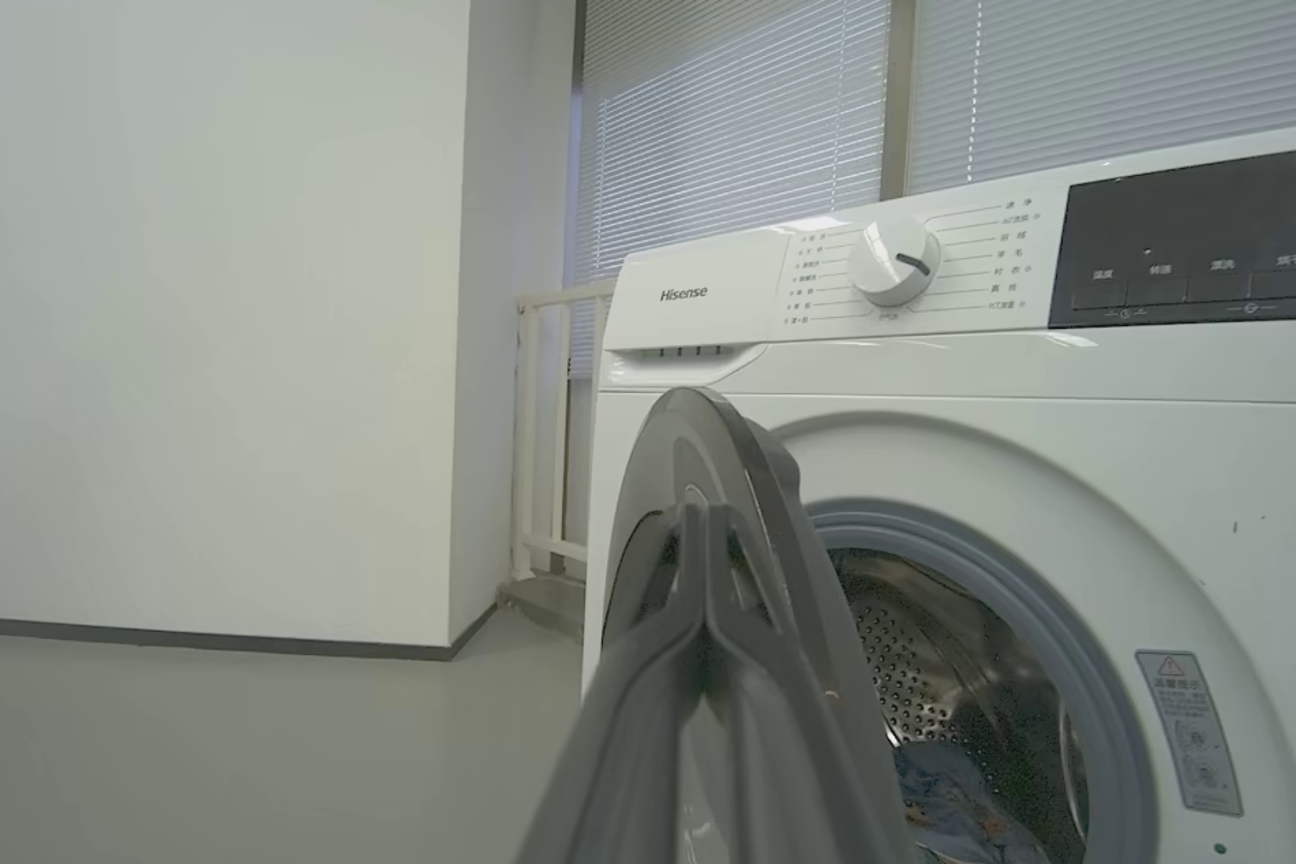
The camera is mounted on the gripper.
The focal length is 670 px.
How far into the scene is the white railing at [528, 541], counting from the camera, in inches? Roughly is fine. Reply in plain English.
The estimated depth of the white railing at [528, 541] from the camera is 79 in.
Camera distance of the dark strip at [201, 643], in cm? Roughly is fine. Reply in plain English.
The dark strip at [201, 643] is at a depth of 168 cm.
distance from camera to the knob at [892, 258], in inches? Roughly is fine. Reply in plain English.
The knob at [892, 258] appears at a camera distance of 16 in.
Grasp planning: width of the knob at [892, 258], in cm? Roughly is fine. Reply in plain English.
The knob at [892, 258] is approximately 5 cm in width.
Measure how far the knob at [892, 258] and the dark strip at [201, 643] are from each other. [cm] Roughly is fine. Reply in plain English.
The distance separating the knob at [892, 258] and the dark strip at [201, 643] is roughly 198 cm.
